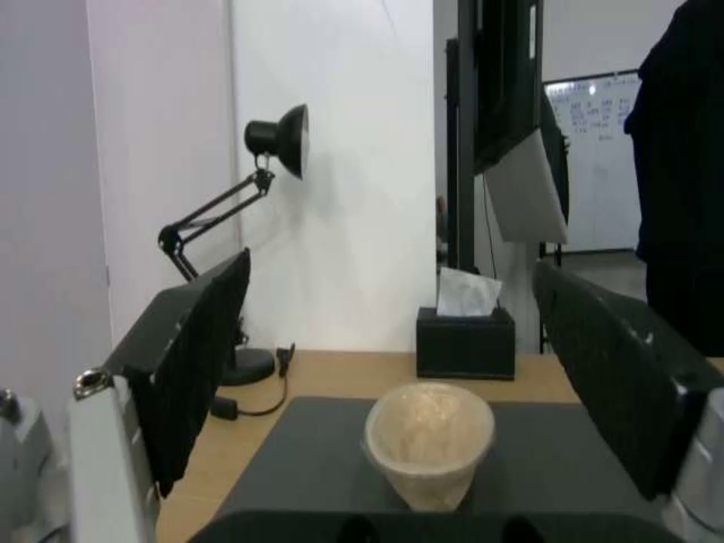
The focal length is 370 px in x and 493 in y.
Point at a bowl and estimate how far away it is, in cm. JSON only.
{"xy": [429, 437], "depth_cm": 50.9}
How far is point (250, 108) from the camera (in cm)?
98.3
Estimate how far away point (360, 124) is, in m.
0.94
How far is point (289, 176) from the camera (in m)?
0.98
